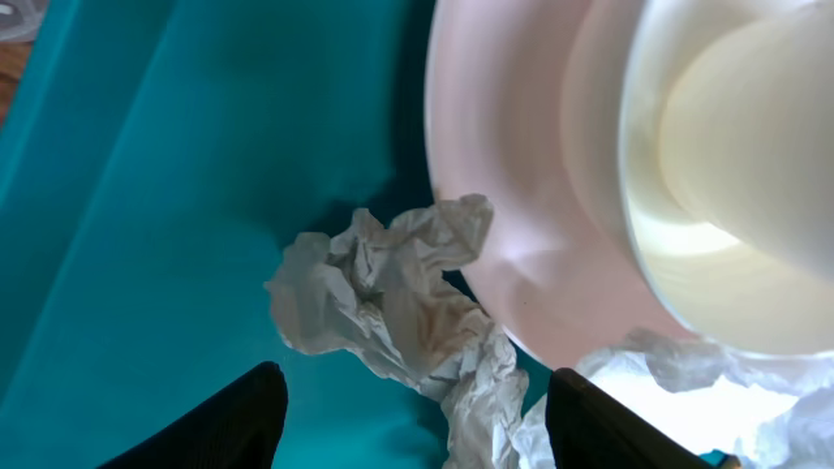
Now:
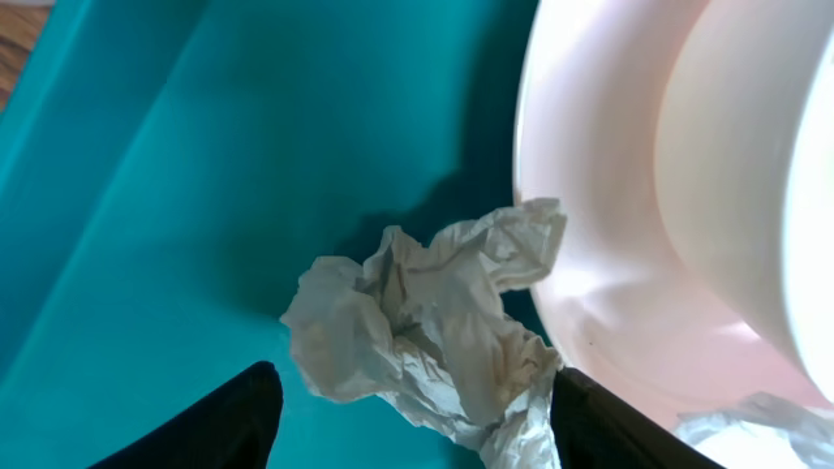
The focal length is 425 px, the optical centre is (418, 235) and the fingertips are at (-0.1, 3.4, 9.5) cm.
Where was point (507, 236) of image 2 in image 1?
[447, 224]
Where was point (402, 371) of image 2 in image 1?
[368, 332]
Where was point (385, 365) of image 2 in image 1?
[353, 326]
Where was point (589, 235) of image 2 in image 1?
[516, 213]
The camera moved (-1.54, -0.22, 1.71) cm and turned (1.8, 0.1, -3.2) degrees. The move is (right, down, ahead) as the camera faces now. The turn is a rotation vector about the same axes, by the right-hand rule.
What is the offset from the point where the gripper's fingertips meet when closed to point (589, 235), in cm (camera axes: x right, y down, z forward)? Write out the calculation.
Match in image 1: (516, 213)
Lens distortion: small
Without the rotation = (516, 213) rotated by (-1.8, -0.1, 3.2) degrees = (516, 232)
Parallax in x = 516 - 589 = -73 px
Pixels from centre = 516 - 418 = 98 px
Depth = (focal length * move right - pixels from centre * move ahead) / parallax = (425 * (-1.54) - 98 * 1.71) / (-73) = (-654.5 - 167.58) / (-73) = -822.08 / (-73) = 11.3 cm
Right of the camera = (x - centre x) * depth / focal length = (589 - 418) * 11.3 / 425 = 4.5 cm
Down from the camera = (y - centre y) * depth / focal length = (235 - 235) * 11.3 / 425 = 0.0 cm
From the fingertips = (right, down, depth) - fingertips = (4.5, 0.0, 11.3) - (-0.1, 3.4, 9.5) = (4.6, -3.4, 1.8) cm
Between the fingers? no
